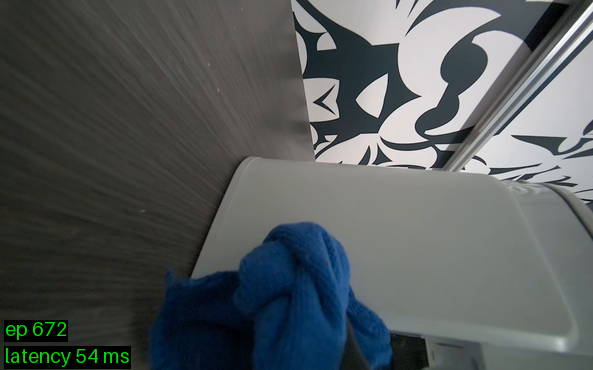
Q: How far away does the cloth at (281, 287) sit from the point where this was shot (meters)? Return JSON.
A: {"value_m": 0.070}
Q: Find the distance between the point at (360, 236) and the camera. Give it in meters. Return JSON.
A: {"value_m": 0.128}
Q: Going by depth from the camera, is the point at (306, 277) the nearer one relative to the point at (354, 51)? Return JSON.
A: {"value": true}
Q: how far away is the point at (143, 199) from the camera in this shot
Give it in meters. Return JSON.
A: {"value_m": 0.087}
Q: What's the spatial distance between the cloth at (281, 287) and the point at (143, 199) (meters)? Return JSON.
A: {"value_m": 0.067}
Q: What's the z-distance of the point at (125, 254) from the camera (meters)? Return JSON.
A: {"value_m": 0.081}
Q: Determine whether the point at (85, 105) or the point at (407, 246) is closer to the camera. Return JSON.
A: {"value": "point at (85, 105)"}
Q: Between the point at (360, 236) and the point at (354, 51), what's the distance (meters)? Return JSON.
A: {"value_m": 0.352}
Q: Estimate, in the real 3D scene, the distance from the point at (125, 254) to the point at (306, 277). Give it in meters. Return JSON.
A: {"value_m": 0.072}
